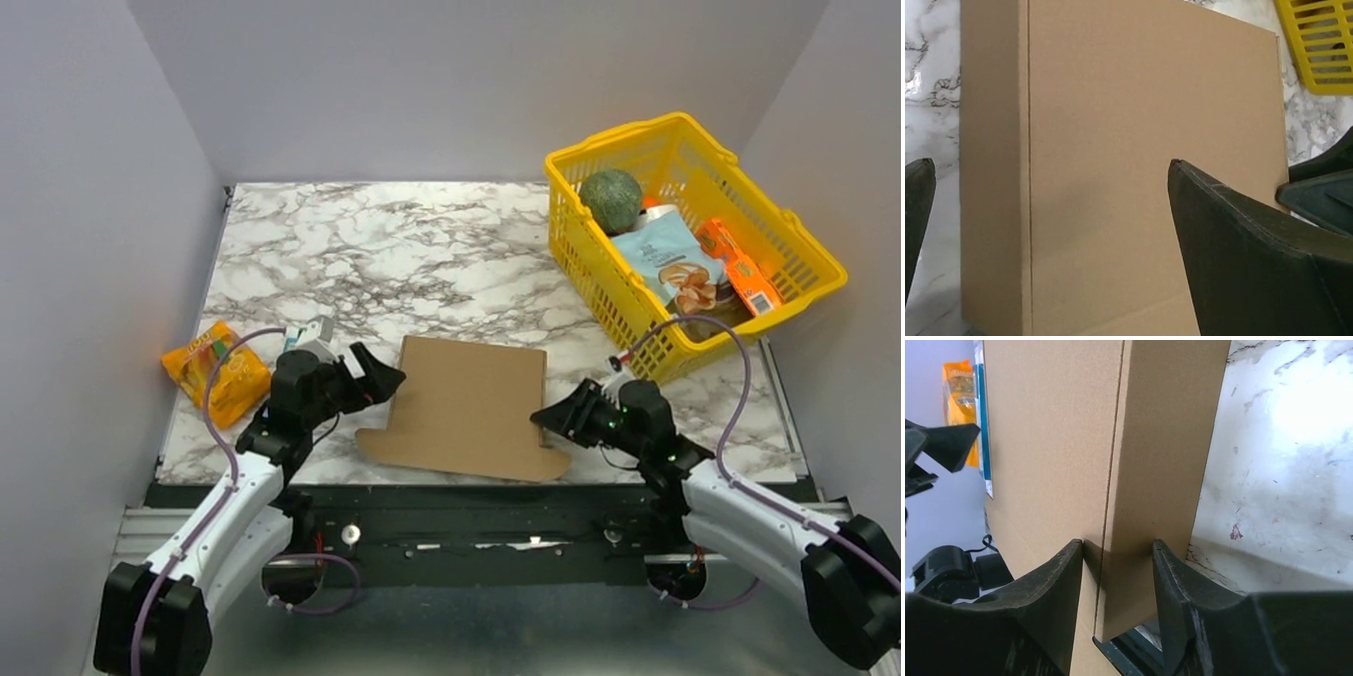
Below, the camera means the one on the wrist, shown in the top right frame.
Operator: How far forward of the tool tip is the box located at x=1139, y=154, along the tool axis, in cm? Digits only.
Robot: 4.9
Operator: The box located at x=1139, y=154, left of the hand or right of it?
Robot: right
